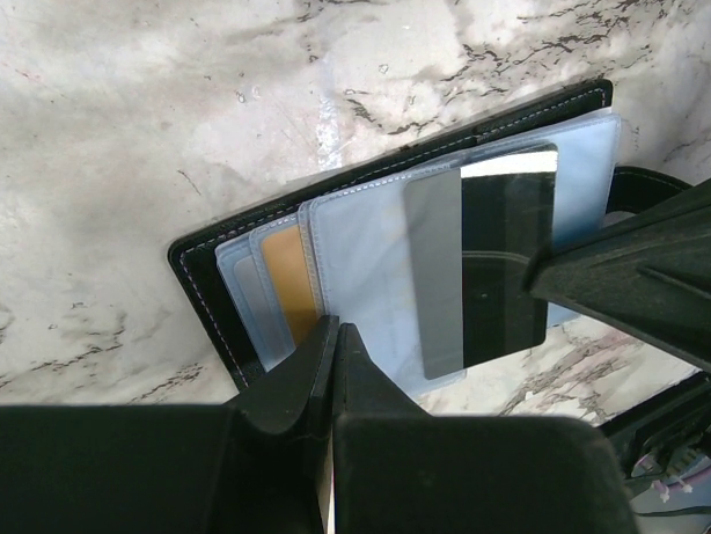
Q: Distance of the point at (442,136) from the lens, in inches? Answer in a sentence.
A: The point at (442,136) has a depth from the camera of 5.8 in.
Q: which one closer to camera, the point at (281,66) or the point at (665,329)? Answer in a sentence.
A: Between the point at (665,329) and the point at (281,66), the nearer to the camera turns out to be the point at (281,66).
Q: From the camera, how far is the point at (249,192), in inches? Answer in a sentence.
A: The depth of the point at (249,192) is 5.1 in.
